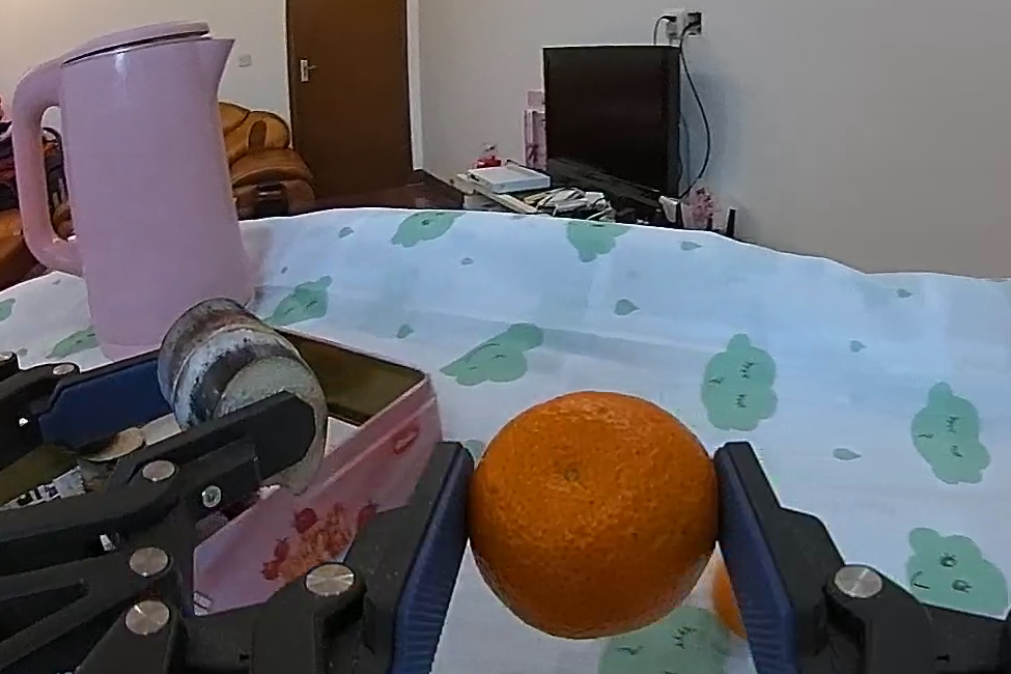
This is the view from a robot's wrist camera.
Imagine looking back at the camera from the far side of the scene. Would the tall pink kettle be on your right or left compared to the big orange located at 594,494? Right
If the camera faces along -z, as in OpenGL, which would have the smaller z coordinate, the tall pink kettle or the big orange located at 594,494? The tall pink kettle
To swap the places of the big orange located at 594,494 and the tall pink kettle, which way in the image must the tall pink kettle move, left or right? Right
